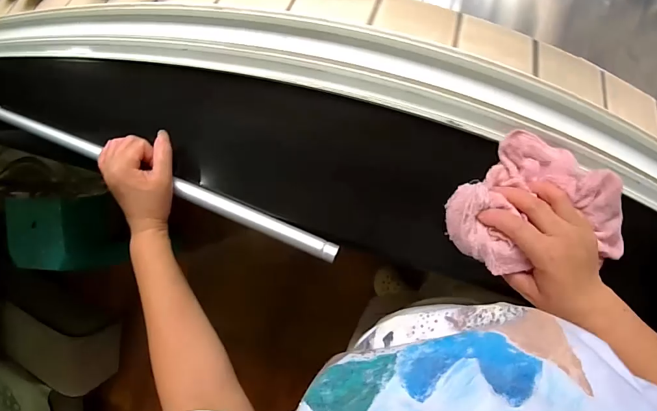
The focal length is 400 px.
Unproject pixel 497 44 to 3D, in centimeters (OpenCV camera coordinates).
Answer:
(20.9, -20.4, 43.9)

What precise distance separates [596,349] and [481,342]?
94mm

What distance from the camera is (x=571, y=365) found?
0.225m

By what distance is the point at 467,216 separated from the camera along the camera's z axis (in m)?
0.346

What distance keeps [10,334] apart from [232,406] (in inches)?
54.76

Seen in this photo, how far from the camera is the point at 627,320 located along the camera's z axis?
0.943 feet

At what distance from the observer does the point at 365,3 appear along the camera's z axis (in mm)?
470

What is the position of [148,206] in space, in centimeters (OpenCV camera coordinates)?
(-18.4, -0.3, 38.2)

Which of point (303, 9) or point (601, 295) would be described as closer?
point (601, 295)

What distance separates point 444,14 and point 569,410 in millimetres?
462

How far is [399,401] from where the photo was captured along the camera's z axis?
0.241m

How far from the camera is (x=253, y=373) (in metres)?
1.290

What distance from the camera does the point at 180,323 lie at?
0.356 meters

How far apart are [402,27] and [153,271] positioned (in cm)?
40.1

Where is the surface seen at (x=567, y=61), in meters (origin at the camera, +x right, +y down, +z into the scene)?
(0.318, -0.202, 0.440)

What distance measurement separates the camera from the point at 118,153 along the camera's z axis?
0.392 m

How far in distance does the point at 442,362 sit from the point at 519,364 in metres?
0.056

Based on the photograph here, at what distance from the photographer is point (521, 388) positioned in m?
0.214

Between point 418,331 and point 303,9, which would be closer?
point 418,331

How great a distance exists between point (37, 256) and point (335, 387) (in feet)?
3.216
